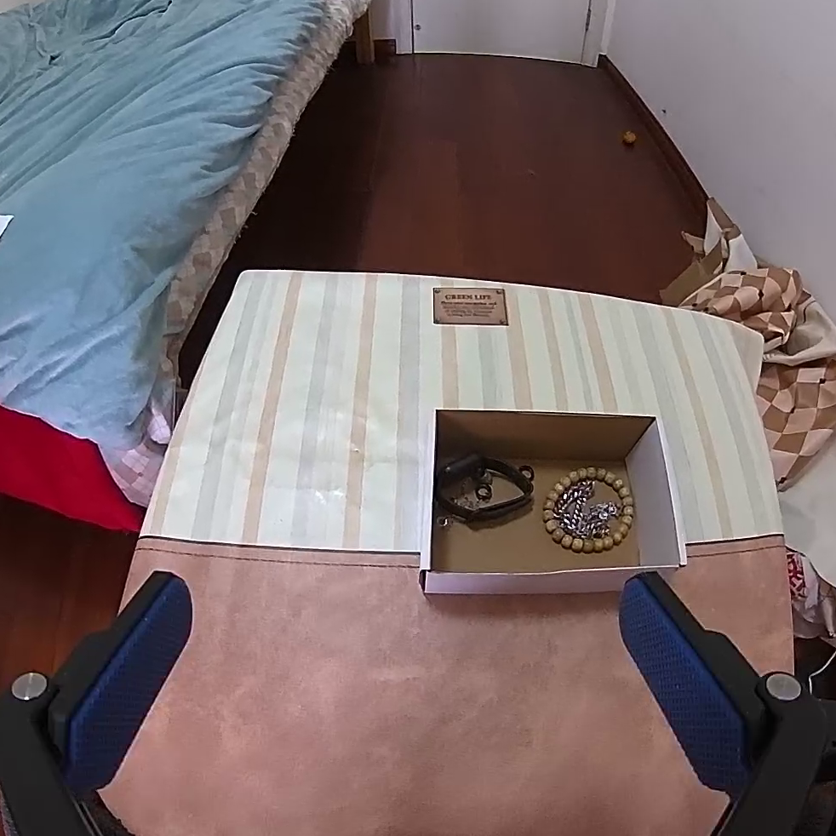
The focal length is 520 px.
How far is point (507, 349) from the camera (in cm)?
49.0
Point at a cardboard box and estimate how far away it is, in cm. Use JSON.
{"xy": [500, 558], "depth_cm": 38.8}
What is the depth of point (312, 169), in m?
1.424
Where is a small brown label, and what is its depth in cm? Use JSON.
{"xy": [457, 304], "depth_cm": 52.1}
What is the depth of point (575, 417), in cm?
37.3
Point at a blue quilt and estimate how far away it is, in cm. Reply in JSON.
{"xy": [98, 116], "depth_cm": 58.0}
